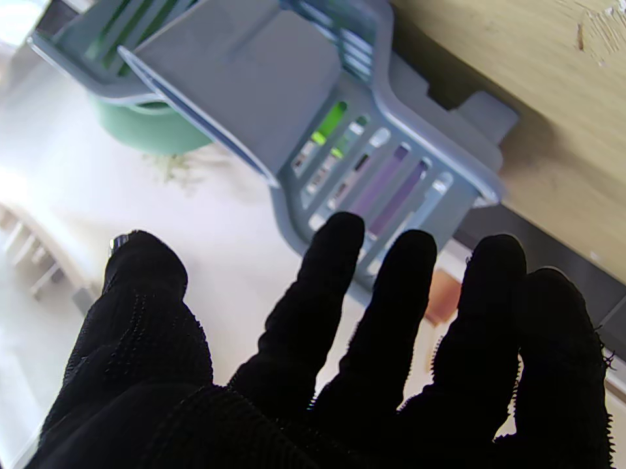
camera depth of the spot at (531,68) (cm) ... 21.8
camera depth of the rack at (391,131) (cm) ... 28.1
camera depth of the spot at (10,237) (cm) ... 105.0
